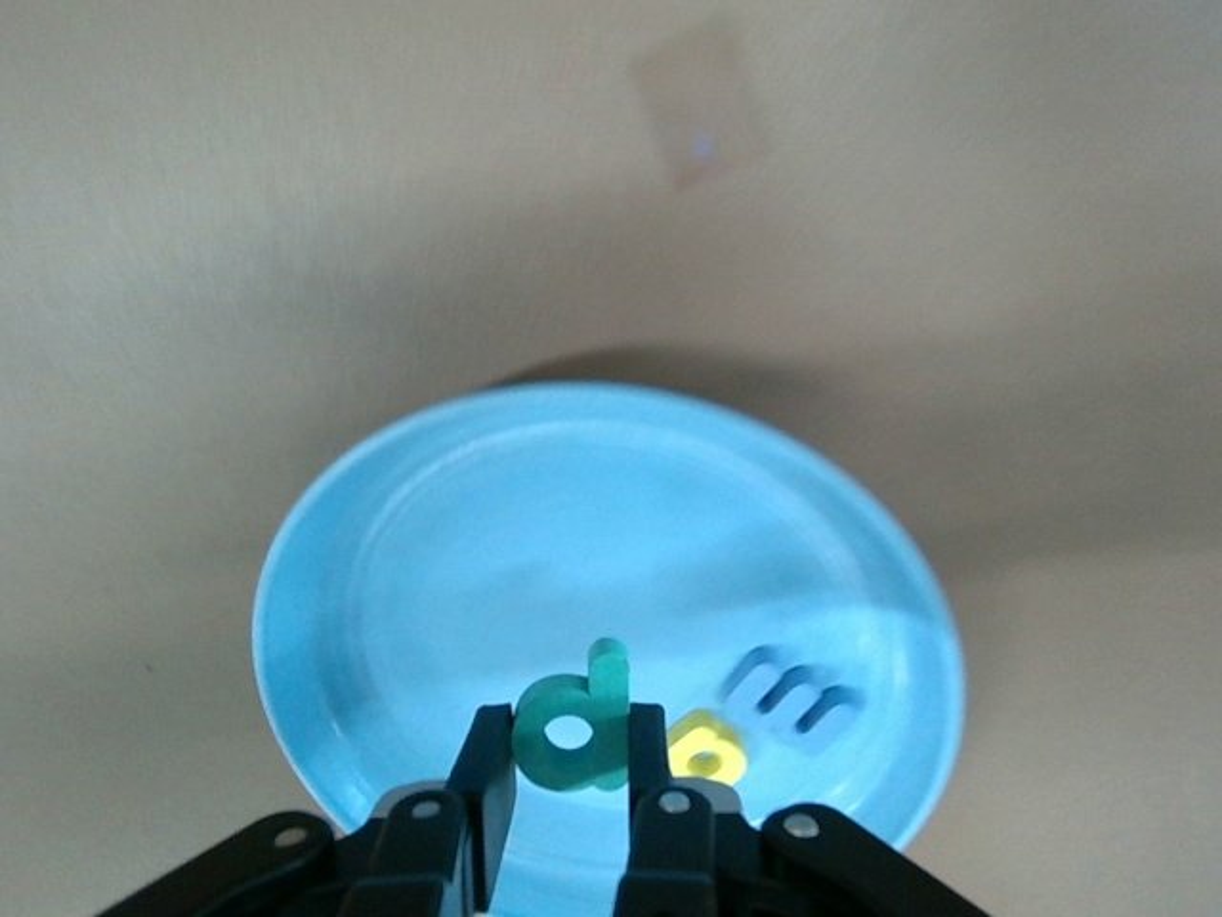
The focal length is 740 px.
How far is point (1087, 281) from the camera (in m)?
0.171
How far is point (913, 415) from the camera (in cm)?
18.9
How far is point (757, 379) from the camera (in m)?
0.189
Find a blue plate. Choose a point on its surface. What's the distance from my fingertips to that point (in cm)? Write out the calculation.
Where the fingertips would meet: at (570, 746), depth ≈ 16.4 cm
Blue plate: at (510, 526), depth ≈ 20.9 cm
Ahead = object depth - fingertip depth = 20.9 - 16.4 = 4.5 cm
Right of the fingertips ≈ -2.0 cm
Down from the fingertips ≈ -4.5 cm
Straight-line distance = sqrt(ahead^2 + right^2 + down^2) = sqrt(4.5^2 + (-2.0)^2 + (-4.5)^2) = 6.7 cm
